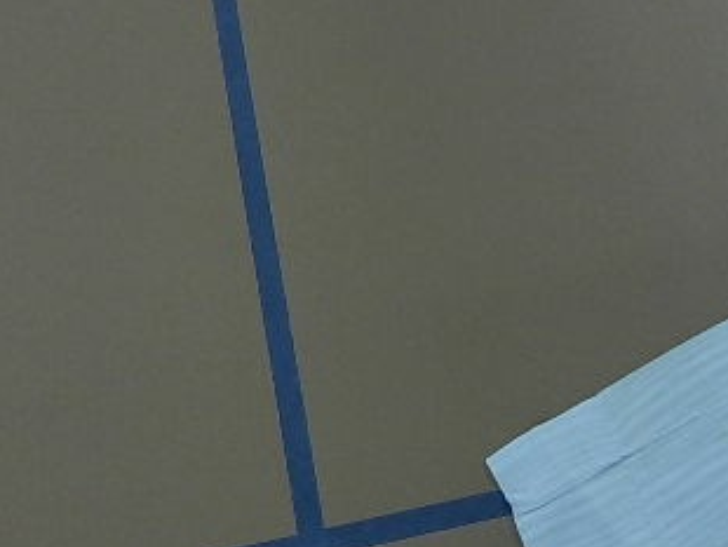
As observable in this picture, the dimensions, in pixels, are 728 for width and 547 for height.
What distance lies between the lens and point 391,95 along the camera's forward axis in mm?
462

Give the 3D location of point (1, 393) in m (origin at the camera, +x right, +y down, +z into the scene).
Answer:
(-0.136, 0.045, 0.432)

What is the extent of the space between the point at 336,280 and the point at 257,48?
0.361 ft

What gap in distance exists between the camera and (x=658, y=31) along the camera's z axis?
1.525 ft

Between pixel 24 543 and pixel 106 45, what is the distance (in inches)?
8.01

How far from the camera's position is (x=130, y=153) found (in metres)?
0.46

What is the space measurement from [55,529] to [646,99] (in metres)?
0.29

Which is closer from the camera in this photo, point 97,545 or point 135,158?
point 97,545

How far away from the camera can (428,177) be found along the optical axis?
0.45 metres

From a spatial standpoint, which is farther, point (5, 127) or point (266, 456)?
point (5, 127)

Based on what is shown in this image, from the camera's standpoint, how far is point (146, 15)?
0.48 meters

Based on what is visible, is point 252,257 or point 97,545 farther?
point 252,257

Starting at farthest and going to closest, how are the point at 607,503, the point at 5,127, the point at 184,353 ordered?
1. the point at 5,127
2. the point at 184,353
3. the point at 607,503

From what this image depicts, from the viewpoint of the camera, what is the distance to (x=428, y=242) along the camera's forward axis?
44.2 centimetres

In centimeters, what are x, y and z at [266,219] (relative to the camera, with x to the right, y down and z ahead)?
(-3.9, -2.2, 44.8)

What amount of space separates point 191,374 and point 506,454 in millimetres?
124

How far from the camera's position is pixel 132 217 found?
451 millimetres

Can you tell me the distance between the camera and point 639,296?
1.413 ft

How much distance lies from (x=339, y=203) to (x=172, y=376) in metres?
0.09

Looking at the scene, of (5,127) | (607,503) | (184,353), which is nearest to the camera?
(607,503)

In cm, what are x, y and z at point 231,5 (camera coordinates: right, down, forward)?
(-5.7, -11.6, 47.8)

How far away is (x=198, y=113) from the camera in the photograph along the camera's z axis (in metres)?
0.46
